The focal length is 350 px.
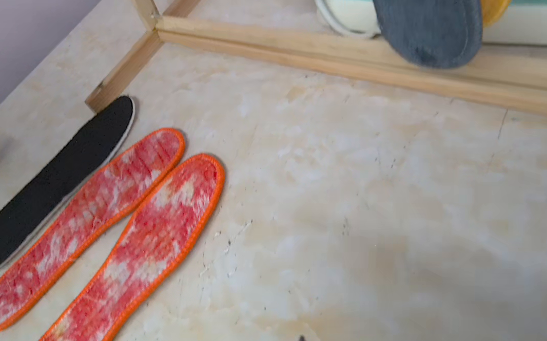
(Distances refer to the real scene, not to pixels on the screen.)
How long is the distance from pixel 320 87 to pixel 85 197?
0.26 metres

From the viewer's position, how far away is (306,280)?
0.805ft

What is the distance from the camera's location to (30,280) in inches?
11.77

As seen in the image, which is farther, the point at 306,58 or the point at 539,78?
the point at 306,58

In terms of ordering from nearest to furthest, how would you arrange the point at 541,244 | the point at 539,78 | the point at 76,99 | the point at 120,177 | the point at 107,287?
1. the point at 541,244
2. the point at 539,78
3. the point at 107,287
4. the point at 120,177
5. the point at 76,99

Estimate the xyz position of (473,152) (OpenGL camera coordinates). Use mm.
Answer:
(140, 12, -265)

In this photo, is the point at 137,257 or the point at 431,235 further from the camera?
the point at 137,257

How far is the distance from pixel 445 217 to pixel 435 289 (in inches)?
1.83

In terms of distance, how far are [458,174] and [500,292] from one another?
7.7 cm

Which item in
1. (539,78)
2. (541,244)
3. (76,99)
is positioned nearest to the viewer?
(541,244)

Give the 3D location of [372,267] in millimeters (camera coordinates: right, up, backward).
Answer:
(64, -60, -240)

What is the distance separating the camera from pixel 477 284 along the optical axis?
22.1cm

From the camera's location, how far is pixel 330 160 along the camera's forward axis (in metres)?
0.29

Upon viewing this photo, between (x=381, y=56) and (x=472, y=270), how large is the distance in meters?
0.16

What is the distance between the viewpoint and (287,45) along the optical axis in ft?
1.11

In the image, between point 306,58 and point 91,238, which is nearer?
point 91,238

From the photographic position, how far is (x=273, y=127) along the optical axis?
1.076 ft

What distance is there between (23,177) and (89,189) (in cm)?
12.8

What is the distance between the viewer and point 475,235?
0.773ft

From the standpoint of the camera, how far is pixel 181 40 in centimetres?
43.2

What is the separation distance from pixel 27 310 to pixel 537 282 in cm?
38.2

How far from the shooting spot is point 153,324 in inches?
10.09

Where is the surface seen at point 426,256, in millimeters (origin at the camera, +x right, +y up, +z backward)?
(96, -52, -236)
